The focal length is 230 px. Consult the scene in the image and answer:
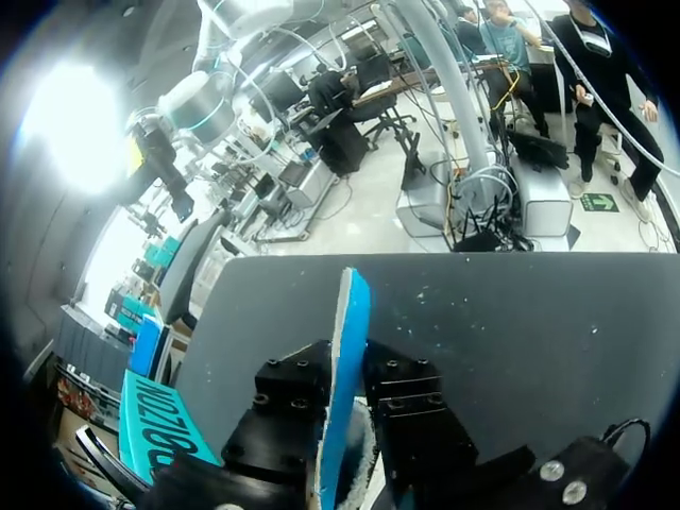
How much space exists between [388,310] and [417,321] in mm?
34

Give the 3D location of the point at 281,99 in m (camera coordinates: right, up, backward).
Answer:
(-0.666, 1.585, -1.653)

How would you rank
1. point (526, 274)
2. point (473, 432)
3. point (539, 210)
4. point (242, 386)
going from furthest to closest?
1. point (539, 210)
2. point (242, 386)
3. point (526, 274)
4. point (473, 432)

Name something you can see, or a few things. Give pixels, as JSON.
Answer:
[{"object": "blue-edged insole", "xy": [347, 340]}]

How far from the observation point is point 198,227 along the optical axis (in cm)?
148.2

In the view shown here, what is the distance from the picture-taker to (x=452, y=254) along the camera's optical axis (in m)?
0.213

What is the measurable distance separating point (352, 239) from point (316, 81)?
265.5cm

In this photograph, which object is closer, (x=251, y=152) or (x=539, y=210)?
(x=539, y=210)

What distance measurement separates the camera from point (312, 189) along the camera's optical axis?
1.868 m

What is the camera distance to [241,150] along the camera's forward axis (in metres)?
1.710

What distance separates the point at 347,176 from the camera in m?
2.074

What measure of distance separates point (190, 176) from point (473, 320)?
2328 mm

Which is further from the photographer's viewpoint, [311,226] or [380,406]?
[311,226]

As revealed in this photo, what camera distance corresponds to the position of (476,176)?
0.692 metres

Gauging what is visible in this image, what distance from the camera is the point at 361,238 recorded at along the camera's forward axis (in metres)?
1.452

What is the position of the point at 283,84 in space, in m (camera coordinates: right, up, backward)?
(-0.629, 1.685, -1.530)

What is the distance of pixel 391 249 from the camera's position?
1.258 metres

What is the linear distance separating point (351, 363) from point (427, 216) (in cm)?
92.2
